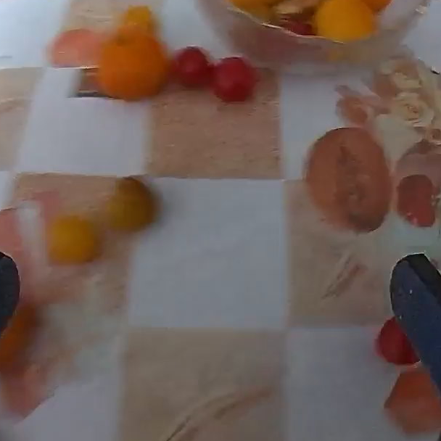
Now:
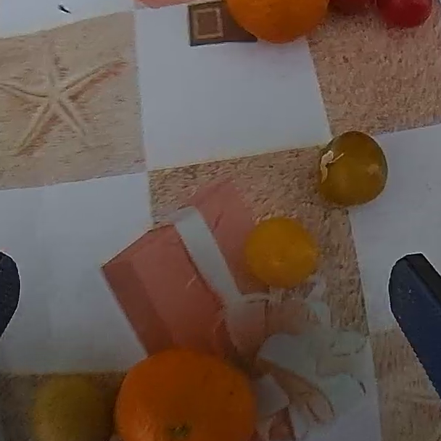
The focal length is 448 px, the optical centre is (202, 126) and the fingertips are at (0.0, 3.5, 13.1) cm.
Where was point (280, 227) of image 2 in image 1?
[77, 227]
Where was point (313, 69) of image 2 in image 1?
[144, 124]
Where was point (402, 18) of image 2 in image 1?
[224, 93]
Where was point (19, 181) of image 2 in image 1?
out of view
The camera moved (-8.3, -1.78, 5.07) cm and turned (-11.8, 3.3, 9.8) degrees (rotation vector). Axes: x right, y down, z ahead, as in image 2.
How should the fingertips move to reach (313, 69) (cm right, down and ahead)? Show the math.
In image 1: (144, 124)
Lens distortion: small
Corrected for the turn = (144, 124) rotated by (11.8, -3.3, -9.8) degrees = (109, 43)
Shift in x = 109 - 313 = -204 px
Pixels from centre = 109 - 202 = -93 px
Depth = (focal length × move right - pixels from centre × move ahead) / shift = (448 × (-8.3) - (-93) × 5.07) / (-204) = (-3718.4 - (-471.51)) / (-204) = -3246.89 / (-204) = 15.9 cm
Right of the camera ≈ 4.1 cm
Down from the camera ≈ -2.1 cm
From the fingertips = (right, down, depth) - fingertips = (4.1, -2.1, 15.9) - (0.0, 3.5, 13.1) = (4.1, -5.6, 2.8) cm
If I closed now, would that point be between the fingertips? no
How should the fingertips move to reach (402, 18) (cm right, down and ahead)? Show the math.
In image 1: (224, 93)
Lens distortion: too large to triangulate
Depth ≈ 15.3 cm
Right of the camera ≈ 7.5 cm
Down from the camera ≈ -4.0 cm
From the fingertips = (right, down, depth) - fingertips = (7.5, -4.0, 15.3) - (0.0, 3.5, 13.1) = (7.5, -7.5, 2.2) cm
If I closed now, would that point be between the fingertips? no
